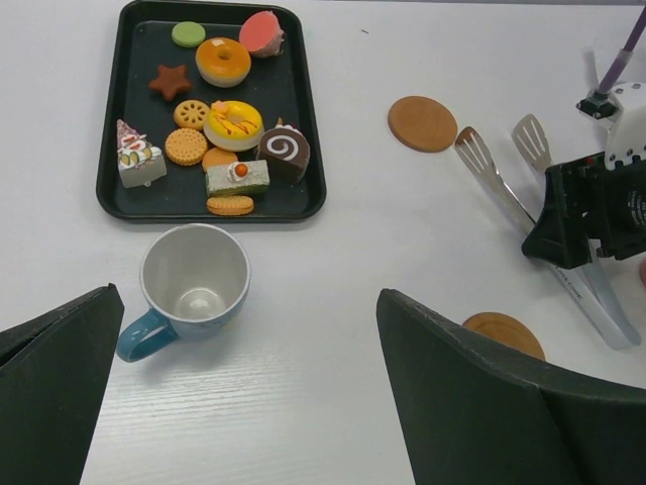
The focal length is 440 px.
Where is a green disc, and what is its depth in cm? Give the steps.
Location: (188, 32)
Edges: (172, 34), (205, 34)
Apparent size = 205 − 172 = 33 px
Physical size ≈ 4.3 cm
Distance = focal length × physical size / apparent size = 440 × 4.3 / 33 = 57.3 cm
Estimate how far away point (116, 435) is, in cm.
36.4
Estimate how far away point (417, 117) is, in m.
0.559
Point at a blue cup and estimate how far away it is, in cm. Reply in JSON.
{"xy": [194, 268], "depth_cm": 38.8}
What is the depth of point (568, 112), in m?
0.600
